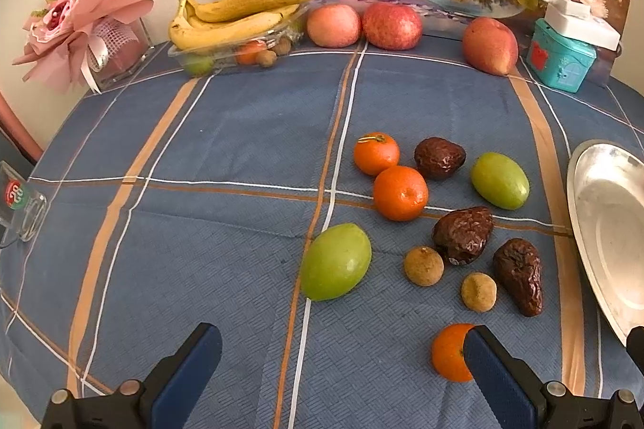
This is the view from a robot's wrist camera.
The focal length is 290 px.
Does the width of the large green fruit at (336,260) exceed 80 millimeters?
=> No
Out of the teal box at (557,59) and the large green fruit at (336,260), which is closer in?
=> large green fruit
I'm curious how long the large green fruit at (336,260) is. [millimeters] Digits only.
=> 53
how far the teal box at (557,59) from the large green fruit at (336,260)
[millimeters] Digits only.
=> 380
